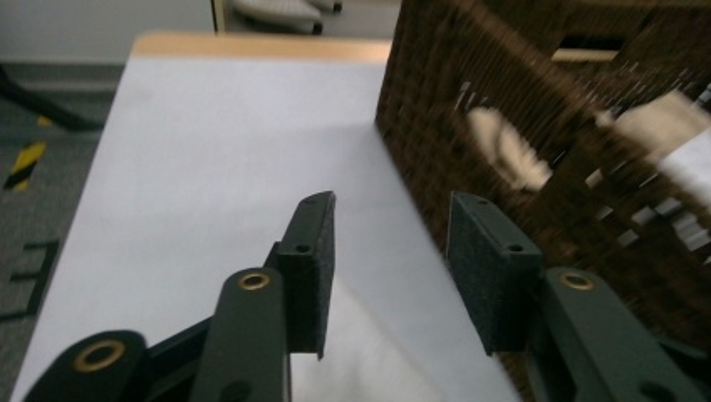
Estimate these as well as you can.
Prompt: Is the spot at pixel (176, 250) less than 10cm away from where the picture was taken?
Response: nope

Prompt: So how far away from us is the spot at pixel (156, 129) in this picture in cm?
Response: approximately 26.7cm

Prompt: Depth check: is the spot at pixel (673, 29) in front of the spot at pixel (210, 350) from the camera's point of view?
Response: nope

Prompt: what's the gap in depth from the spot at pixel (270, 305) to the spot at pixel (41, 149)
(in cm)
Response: approximately 99.1cm

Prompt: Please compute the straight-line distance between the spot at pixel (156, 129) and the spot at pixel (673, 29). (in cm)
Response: approximately 44.6cm

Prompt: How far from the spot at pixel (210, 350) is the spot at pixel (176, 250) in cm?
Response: approximately 16.9cm

